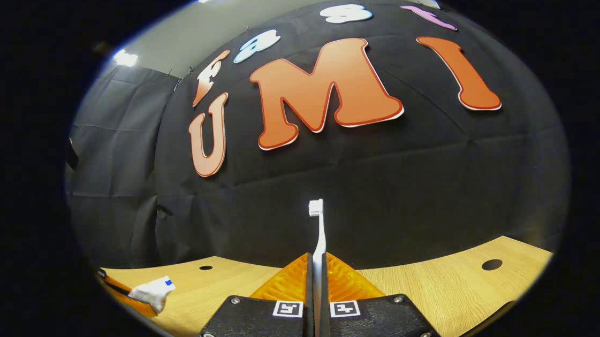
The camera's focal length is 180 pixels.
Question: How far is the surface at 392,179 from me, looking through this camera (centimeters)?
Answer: 30.6 cm.

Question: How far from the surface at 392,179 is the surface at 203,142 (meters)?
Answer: 0.637 m.

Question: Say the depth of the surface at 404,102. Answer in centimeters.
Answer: 28.1 cm.

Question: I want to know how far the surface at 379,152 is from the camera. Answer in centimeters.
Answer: 31.5 cm.

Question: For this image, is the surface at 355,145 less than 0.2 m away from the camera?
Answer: Nope.

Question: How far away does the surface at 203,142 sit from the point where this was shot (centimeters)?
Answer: 58.0 cm.

